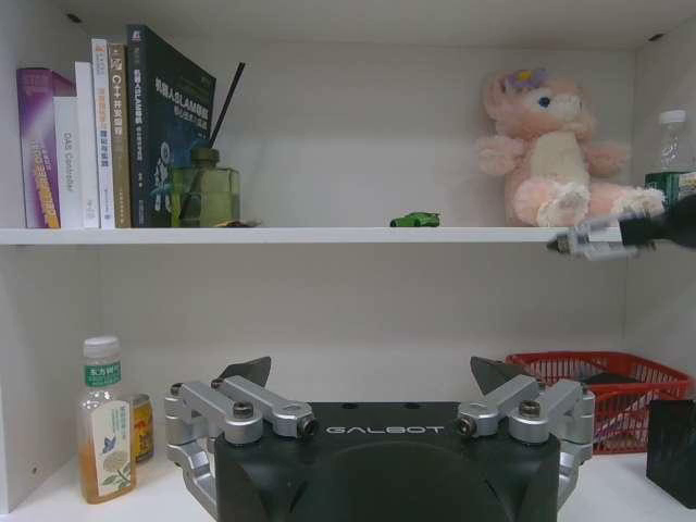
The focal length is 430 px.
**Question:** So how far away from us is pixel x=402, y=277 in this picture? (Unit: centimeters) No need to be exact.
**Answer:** Roughly 78cm.

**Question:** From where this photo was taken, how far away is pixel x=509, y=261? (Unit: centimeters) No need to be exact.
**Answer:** Approximately 79cm.

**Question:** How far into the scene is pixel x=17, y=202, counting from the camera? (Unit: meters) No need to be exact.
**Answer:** Roughly 0.54m from the viewpoint.

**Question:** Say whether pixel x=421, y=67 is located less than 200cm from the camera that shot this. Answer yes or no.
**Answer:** Yes.

